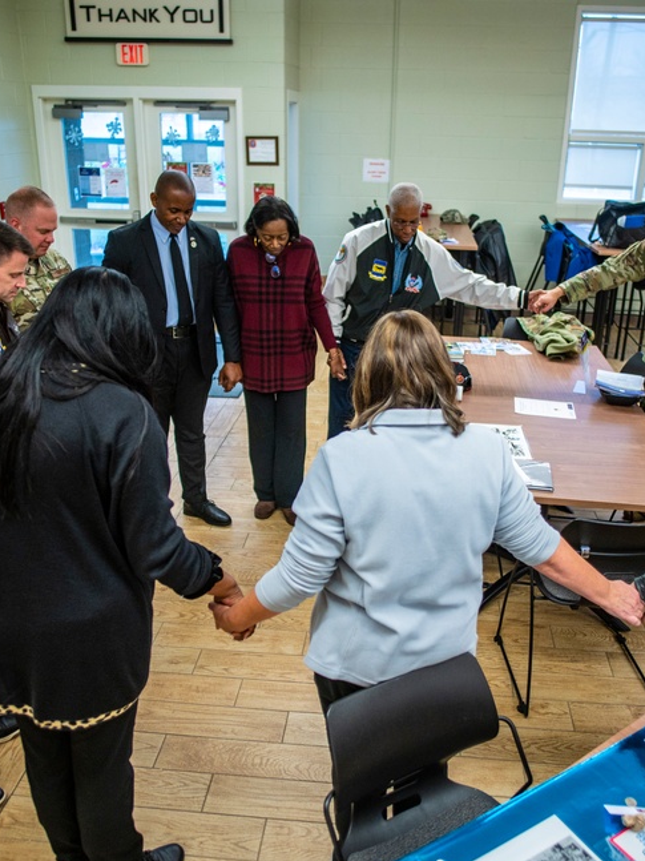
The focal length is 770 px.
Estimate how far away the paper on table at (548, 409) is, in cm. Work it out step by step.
Edges: (513, 405), (575, 411)
True size: about 27.0 cm
Apparent size = sqrt((575 - 513)^2 + (411 - 405)^2) = 62 px
Depth = focal length * true size / apparent size = 770 * 27.0 / 62 = 335.3 cm
